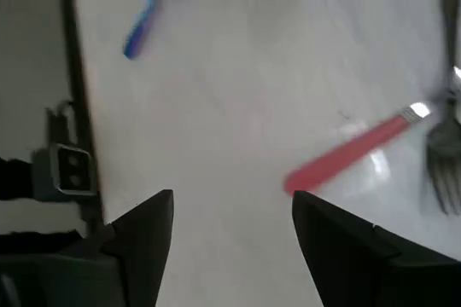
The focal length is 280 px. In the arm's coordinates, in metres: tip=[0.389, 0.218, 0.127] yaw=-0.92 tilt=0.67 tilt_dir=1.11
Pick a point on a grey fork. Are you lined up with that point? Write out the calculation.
Grey fork: at (449, 128)
Going straight down, the gripper lands at: (273, 211)
Offset right in the image ≈ 0.128 m
Offset up in the image ≈ 0.058 m
Image right, in the arm's axes = (cos(yaw), sin(yaw)) = (cos(-0.92), sin(-0.92)) = (0.606, -0.796)
Image up, in the arm's axes = (-sin(yaw), cos(yaw)) = (0.796, 0.606)
Move = offset right · image right + offset up · image up = 0.128 · (0.606, -0.796) + 0.058 · (0.796, 0.606) = (0.124, -0.067) m
New position = tip + move = (0.389, 0.218) + (0.124, -0.067) = (0.513, 0.151) m
Distance to move = √(0.124² + (-0.067)²) = 0.141 m
Lined up (within 0.02 m)? 0.141 ≥ 0.02, so no
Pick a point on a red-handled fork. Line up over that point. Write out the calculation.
Red-handled fork: at (352, 153)
Going straight down, the gripper lands at: (273, 211)
Offset right in the image ≈ 0.062 m
Offset up in the image ≈ 0.043 m
Image right, in the arm's axes = (cos(yaw), sin(yaw)) = (cos(-0.92), sin(-0.92)) = (0.606, -0.796)
Image up, in the arm's axes = (-sin(yaw), cos(yaw)) = (0.796, 0.606)
Move = offset right · image right + offset up · image up = 0.062 · (0.606, -0.796) + 0.043 · (0.796, 0.606) = (0.072, -0.023) m
New position = tip + move = (0.389, 0.218) + (0.072, -0.023) = (0.461, 0.195) m
Distance to move = √(0.072² + (-0.023)²) = 0.076 m
Lined up already (within 0.02 m)? 0.076 ≥ 0.02, so no
